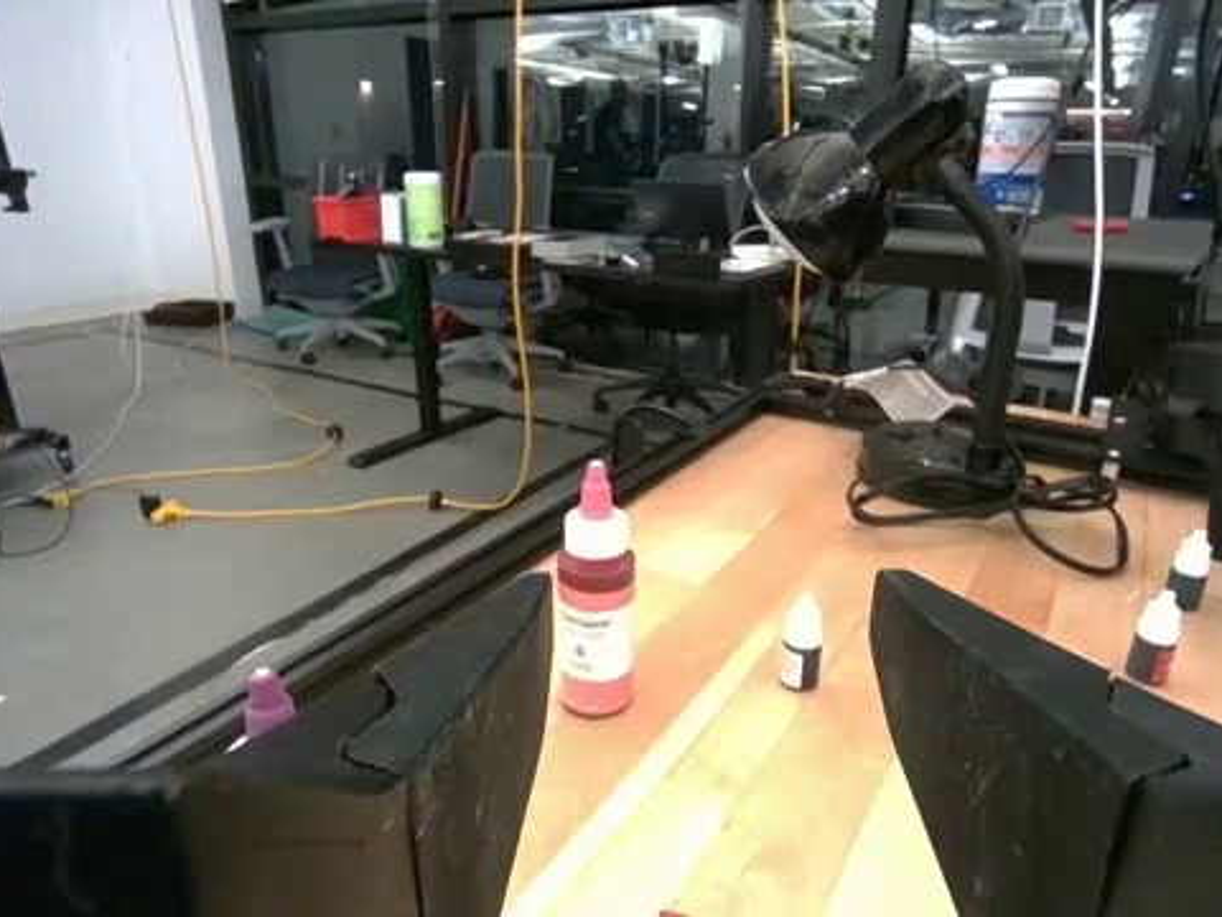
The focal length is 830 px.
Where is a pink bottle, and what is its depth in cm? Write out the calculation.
Pixel: (596, 556)
Endpoints: (595, 462), (595, 717)
Apparent span = 717 - 462 = 255 px
Physical span ≈ 11.9 cm
Distance from the camera = focal length · physical span / apparent span = 830 · 11.9 / 255 = 38.7 cm
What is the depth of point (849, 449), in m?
0.732
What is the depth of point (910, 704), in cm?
9.3
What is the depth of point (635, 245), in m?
2.347
